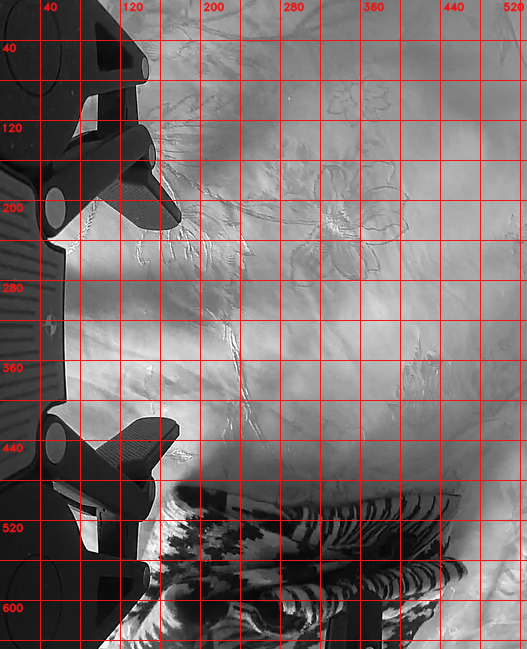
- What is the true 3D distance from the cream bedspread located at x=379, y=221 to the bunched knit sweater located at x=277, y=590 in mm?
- 215mm.
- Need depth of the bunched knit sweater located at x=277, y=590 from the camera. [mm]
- 193mm.
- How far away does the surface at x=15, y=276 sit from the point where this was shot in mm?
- 52mm.
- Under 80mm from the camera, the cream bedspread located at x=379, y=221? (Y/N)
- N.
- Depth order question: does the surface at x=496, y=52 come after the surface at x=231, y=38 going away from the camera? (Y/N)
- Y.
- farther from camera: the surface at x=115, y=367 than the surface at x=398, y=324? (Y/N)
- N.
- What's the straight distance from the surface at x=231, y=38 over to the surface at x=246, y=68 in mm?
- 18mm.
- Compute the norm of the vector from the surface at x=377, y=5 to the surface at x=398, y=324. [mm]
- 182mm.
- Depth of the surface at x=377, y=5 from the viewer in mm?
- 155mm.
